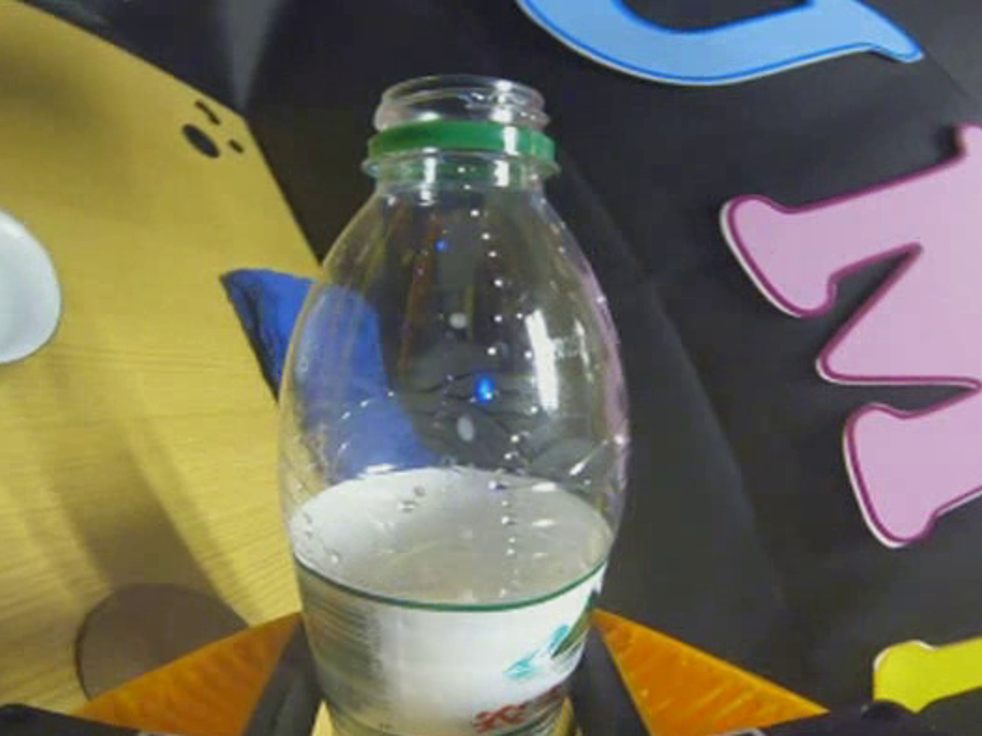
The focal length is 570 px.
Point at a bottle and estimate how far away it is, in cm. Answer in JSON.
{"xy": [454, 438], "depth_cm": 8.7}
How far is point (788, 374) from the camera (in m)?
0.367
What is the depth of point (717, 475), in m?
0.407
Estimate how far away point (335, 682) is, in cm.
11.2
